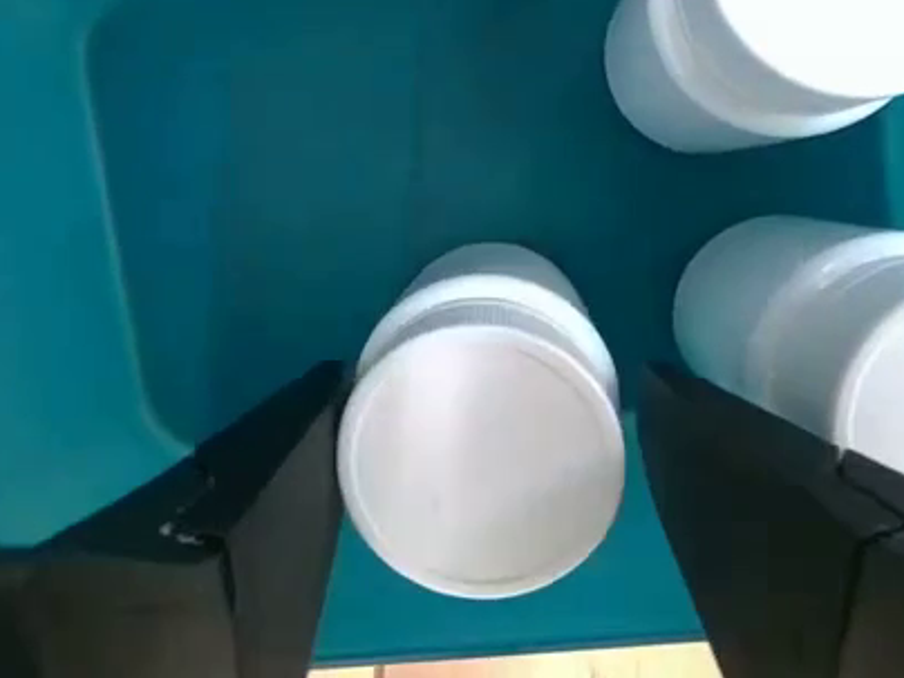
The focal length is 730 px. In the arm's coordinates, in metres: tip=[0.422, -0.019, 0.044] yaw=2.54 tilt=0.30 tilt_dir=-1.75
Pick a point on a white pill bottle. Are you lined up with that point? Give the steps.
White pill bottle: pixel (479, 446)
Going straight down, the gripper lands at: (510, 400)
Gap right in the image ≈ -0.002 m
Gap up in the image ≈ 0.000 m
Image right, in the arm's axes = (cos(yaw), sin(yaw)) = (cos(2.54), sin(2.54)) = (-0.824, 0.566)
Image up, in the arm's axes = (-sin(yaw), cos(yaw)) = (-0.566, -0.824)
Move = gap right · image right + gap up · image up = -0.002 · (-0.824, 0.566) + 0.000 · (-0.566, -0.824) = (0.002, -0.001) m
Target = tip + move = (0.422, -0.019) + (0.002, -0.001) = (0.424, -0.020) m
Distance to move = √(0.002² + (-0.001)²) = 0.002 m
Lined up (within 0.02 m)? 0.002 < 0.02, so yes
